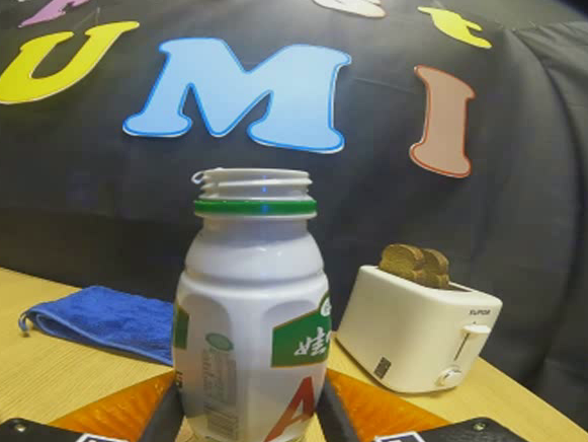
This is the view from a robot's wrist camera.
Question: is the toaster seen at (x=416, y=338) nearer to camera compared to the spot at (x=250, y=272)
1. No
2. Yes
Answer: 1.

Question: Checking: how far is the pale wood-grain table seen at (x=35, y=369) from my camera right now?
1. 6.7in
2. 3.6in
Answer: 1.

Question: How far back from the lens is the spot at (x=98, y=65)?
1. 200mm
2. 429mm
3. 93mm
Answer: 2.

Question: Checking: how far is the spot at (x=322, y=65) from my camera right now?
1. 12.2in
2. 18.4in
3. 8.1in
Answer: 2.

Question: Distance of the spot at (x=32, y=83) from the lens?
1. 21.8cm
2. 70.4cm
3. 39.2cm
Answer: 3.

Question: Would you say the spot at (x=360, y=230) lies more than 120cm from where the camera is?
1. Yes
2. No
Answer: 2.

